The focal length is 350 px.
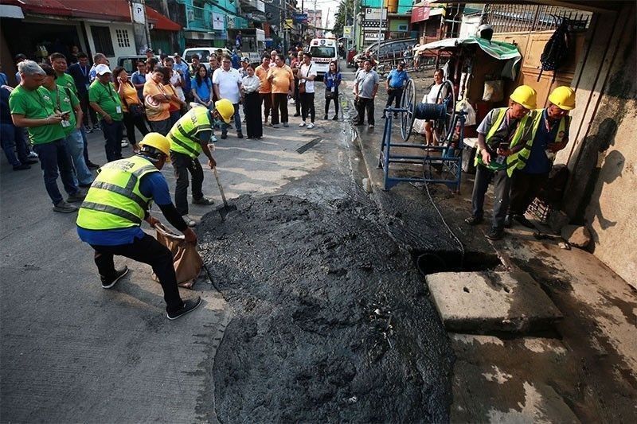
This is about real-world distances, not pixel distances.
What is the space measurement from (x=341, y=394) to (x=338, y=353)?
0.34m

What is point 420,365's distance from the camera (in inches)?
103

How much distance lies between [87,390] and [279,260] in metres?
1.96

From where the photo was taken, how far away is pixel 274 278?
355 centimetres

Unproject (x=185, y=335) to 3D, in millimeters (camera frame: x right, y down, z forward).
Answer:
(-1091, 1009, 2891)

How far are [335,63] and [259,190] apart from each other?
6.53m

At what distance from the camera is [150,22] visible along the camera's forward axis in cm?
1739

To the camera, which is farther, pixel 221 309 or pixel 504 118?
pixel 504 118

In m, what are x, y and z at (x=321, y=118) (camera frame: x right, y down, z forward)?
(0.09, -2.98, 11.20)

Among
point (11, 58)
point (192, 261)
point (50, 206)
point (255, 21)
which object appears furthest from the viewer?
point (255, 21)

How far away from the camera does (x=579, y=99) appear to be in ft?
14.4

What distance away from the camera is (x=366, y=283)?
3.44 meters

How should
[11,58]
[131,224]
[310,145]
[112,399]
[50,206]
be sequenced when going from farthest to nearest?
[11,58] → [310,145] → [50,206] → [131,224] → [112,399]

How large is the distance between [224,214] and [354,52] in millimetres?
29319

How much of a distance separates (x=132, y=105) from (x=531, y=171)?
6696 mm

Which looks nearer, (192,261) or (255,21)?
(192,261)

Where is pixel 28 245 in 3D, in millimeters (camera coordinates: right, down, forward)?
(-3345, 385, 4074)

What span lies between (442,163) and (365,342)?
420 centimetres

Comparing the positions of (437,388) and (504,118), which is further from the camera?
(504,118)

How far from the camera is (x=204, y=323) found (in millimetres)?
3020

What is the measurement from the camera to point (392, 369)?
2.57m

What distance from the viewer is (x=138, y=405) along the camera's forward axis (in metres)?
2.31

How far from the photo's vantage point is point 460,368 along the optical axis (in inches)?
103
